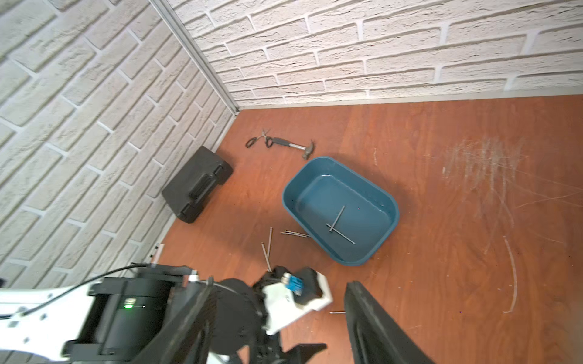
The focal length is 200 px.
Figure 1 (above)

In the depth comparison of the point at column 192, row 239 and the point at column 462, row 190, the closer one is the point at column 462, row 190.
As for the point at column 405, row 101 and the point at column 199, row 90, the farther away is the point at column 199, row 90.
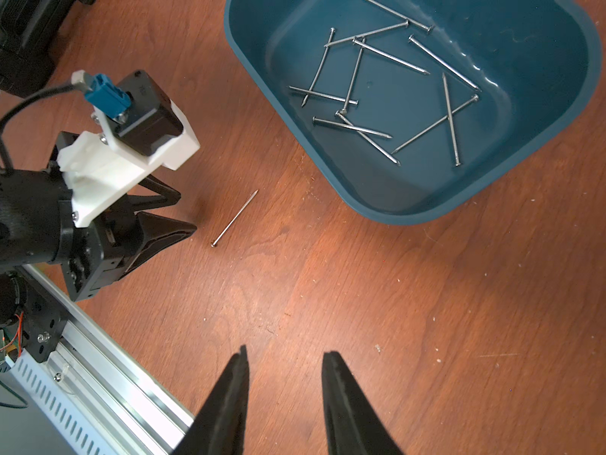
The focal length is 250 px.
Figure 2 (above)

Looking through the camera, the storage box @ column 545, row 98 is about 180 millimeters away.
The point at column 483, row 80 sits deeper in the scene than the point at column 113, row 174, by 61 millimeters.
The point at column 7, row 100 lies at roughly 371 millimeters from the camera.
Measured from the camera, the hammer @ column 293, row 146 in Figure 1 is 660 millimeters away.
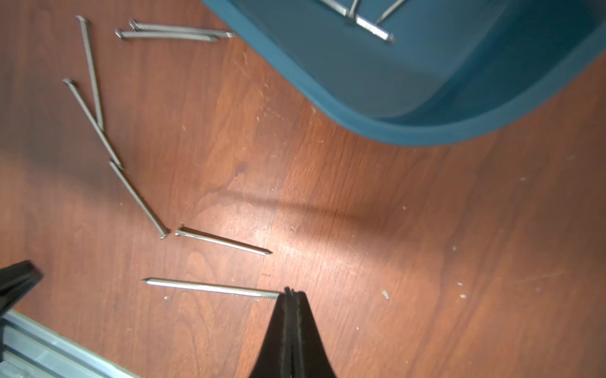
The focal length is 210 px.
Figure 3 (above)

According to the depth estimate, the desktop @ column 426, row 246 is 139 millimeters from the camera.
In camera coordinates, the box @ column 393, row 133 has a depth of 72 millimeters.
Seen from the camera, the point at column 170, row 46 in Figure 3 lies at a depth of 149 millimeters.
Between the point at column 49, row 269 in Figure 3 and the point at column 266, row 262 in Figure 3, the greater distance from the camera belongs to the point at column 49, row 269 in Figure 3.
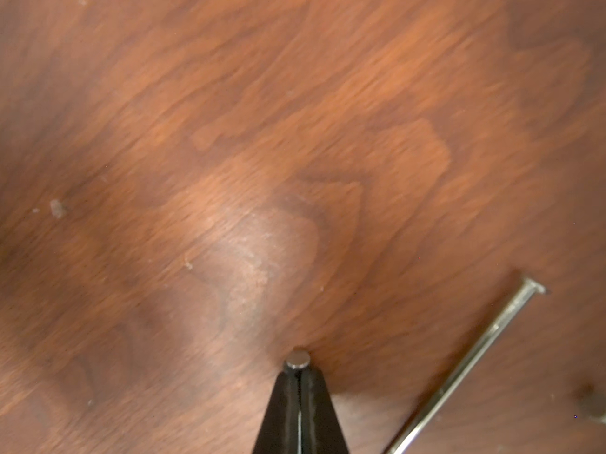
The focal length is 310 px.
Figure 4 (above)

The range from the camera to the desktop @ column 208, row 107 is 78 millimeters.
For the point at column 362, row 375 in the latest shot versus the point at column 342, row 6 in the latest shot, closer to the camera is the point at column 342, row 6 in the latest shot.
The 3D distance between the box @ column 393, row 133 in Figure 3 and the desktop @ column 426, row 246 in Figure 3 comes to 101 millimeters.
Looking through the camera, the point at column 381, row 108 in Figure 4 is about 73 millimeters away.
